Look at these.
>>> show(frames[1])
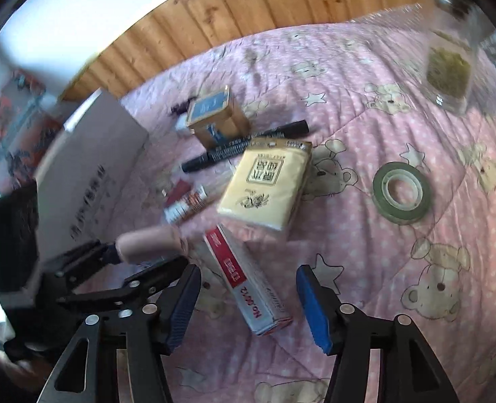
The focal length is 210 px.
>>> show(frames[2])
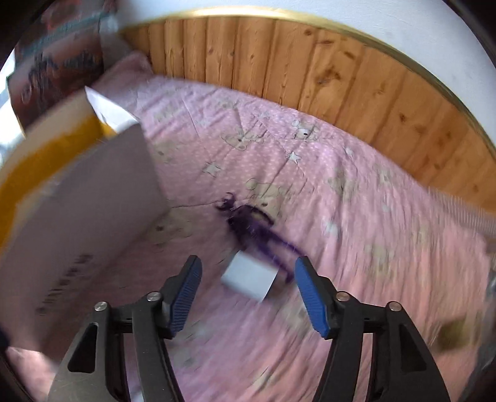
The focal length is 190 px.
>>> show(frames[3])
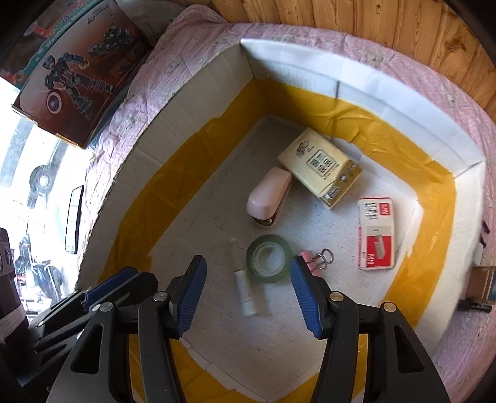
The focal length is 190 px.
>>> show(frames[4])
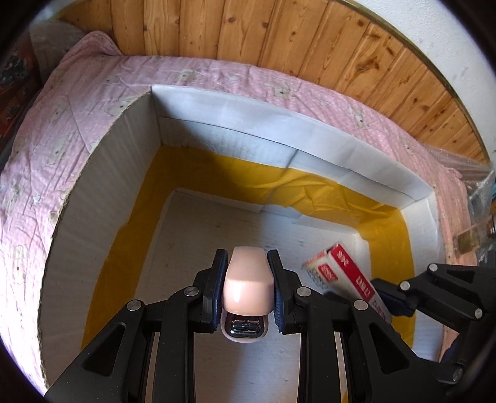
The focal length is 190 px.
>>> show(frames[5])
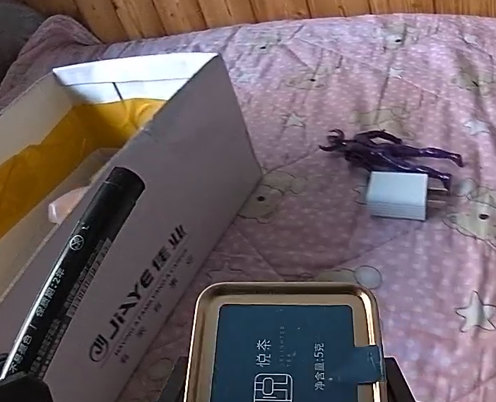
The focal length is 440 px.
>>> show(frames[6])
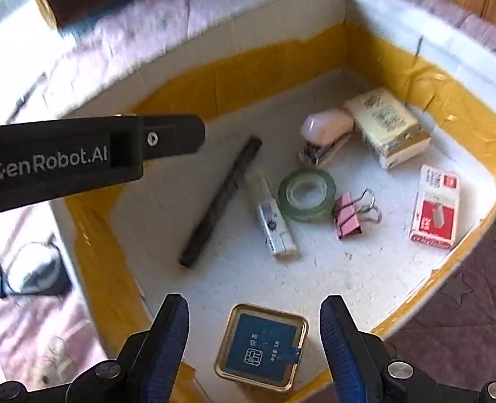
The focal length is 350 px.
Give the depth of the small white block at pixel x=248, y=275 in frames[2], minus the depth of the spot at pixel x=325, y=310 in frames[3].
0.106 meters

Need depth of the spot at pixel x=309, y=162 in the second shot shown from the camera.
roughly 0.303 meters

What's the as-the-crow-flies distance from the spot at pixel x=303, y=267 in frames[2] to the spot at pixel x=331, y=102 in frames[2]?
roughly 0.363 meters

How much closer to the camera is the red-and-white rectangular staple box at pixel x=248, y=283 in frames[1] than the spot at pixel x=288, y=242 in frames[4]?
0.080 meters

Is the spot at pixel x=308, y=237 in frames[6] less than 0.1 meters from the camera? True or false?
false

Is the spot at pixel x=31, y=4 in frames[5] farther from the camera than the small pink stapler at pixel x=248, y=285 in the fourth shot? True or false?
true

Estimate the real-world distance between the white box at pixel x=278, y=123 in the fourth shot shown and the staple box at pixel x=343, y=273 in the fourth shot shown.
roughly 0.088 meters

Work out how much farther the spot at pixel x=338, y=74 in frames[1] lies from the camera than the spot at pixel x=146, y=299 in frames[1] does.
roughly 0.108 meters

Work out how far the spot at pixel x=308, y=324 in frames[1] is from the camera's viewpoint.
roughly 0.111 meters

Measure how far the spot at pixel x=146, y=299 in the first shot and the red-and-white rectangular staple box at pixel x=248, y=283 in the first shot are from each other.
roughly 0.065 meters

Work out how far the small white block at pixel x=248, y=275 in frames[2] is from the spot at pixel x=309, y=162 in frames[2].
roughly 0.217 meters

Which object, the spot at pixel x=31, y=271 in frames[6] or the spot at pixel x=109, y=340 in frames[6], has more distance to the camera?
the spot at pixel x=31, y=271 in frames[6]

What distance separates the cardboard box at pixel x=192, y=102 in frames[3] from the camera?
roughly 0.132 meters

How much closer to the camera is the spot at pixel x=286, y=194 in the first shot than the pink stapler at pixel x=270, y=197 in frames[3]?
0.035 meters

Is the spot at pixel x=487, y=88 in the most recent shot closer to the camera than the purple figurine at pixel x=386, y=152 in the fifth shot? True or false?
true

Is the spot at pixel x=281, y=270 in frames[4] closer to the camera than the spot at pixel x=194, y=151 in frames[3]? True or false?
true

